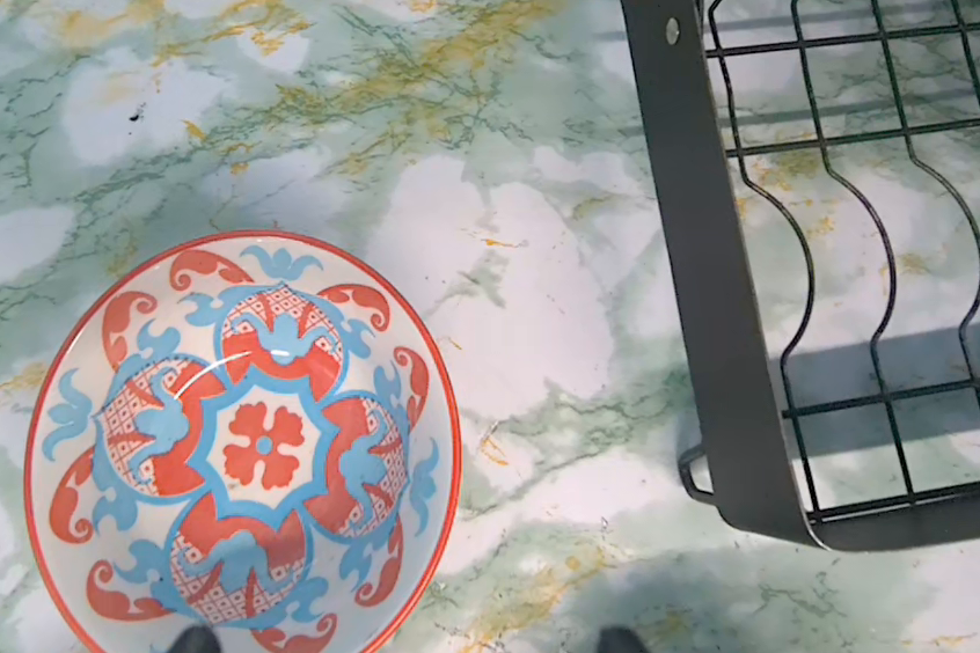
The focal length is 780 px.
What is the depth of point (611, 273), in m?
0.303
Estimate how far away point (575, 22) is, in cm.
32.4
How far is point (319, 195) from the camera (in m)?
0.300
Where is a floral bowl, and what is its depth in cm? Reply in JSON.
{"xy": [245, 452], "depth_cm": 26.9}
